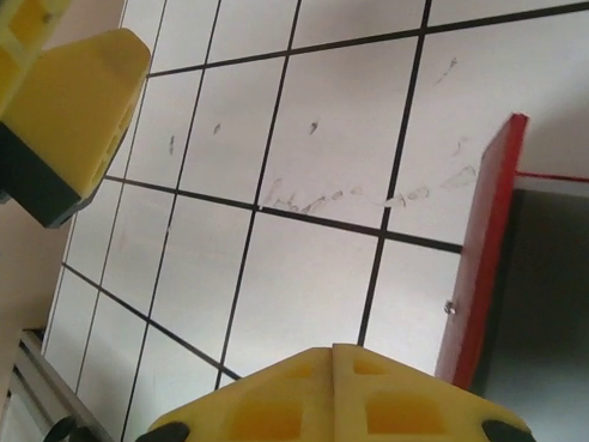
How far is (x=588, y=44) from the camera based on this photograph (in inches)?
6.53

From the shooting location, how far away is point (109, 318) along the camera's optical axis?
0.421 metres

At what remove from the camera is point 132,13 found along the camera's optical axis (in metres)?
0.495

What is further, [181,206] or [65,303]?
[65,303]

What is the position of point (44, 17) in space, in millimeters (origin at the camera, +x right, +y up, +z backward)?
(-41, 33, -78)

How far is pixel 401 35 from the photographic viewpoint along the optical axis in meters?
0.231

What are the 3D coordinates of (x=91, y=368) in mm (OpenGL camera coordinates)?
(-178, -129, -431)

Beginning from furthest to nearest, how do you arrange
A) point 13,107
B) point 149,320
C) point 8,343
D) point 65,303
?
point 8,343 > point 65,303 > point 149,320 > point 13,107

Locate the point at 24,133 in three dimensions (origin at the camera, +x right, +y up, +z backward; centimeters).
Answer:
(-9.5, 3.1, -16.9)

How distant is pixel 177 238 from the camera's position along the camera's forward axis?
0.357 m

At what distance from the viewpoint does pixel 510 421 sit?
0.063 meters

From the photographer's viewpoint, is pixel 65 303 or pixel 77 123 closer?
pixel 77 123

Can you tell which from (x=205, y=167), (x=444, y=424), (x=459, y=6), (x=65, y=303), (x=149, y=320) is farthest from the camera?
(x=65, y=303)

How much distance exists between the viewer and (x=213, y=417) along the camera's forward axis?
68 millimetres

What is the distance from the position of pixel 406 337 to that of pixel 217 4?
11.68 inches

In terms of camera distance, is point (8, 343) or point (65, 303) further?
point (8, 343)

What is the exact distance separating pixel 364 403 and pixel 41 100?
158mm

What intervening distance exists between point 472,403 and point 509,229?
10.9 centimetres

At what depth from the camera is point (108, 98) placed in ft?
0.578

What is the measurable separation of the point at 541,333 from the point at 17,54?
159mm

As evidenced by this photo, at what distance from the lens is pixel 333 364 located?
0.082m

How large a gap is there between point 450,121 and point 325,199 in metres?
0.079

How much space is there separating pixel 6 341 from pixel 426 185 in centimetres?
54.8
